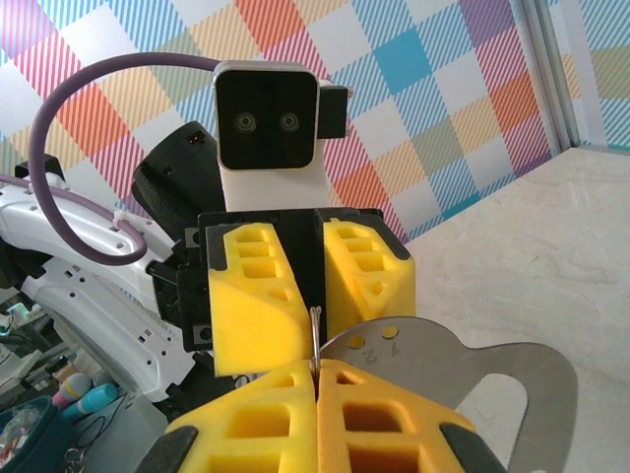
| relative depth pixel (562, 303) wrt pixel (264, 412) | 0.39 m |
| relative depth pixel (32, 393) wrt pixel (324, 353) | 0.95 m |
| relative depth pixel (512, 211) wrt pixel (385, 272) | 0.54 m |
| pixel (152, 45) depth | 0.62 m |
| real distance pixel (324, 353) to pixel (562, 303) | 0.46 m |
